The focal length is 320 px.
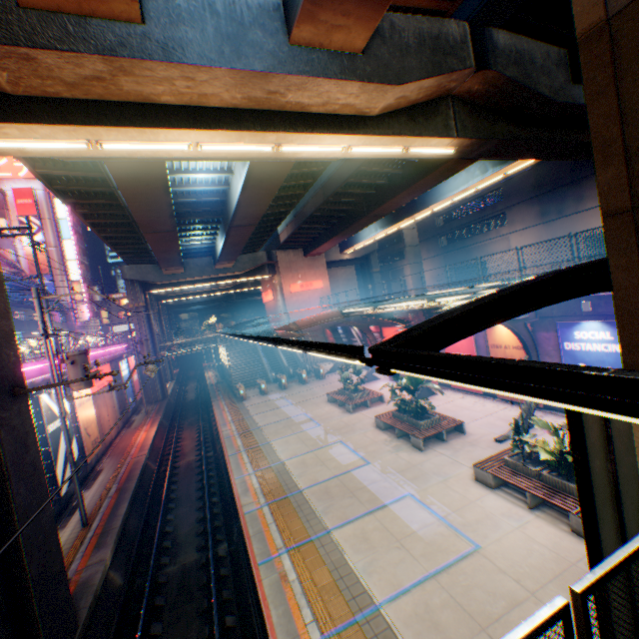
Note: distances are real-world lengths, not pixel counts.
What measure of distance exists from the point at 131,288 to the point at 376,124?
33215 millimetres

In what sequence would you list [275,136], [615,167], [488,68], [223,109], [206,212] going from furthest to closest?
1. [206,212]
2. [488,68]
3. [275,136]
4. [223,109]
5. [615,167]

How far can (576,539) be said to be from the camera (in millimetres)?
8367

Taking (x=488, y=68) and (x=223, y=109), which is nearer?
(x=223, y=109)

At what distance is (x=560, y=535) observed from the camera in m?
8.58

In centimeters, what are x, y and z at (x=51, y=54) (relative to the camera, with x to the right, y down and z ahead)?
(-529, -523, 630)

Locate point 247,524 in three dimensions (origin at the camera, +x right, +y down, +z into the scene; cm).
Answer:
(-260, 737, 1147)

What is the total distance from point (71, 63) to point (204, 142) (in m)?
3.14

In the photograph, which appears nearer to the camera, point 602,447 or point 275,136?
point 602,447

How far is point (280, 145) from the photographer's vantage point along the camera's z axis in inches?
394

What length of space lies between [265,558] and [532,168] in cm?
4177

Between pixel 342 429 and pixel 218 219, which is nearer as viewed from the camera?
pixel 342 429

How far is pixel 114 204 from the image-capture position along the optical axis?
19.5 metres

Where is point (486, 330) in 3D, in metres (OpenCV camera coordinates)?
(9.55, 0.66, 18.25)

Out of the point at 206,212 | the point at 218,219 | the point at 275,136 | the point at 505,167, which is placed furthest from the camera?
the point at 218,219

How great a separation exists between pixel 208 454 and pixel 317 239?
981 inches

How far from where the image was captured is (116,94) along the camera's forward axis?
25.0 ft

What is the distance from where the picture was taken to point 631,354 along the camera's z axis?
2764 mm

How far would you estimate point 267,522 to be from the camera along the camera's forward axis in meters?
11.4

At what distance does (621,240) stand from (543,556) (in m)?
9.08

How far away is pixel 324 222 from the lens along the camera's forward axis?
3212 centimetres

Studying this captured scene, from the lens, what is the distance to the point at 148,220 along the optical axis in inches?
726

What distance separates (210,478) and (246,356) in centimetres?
2091
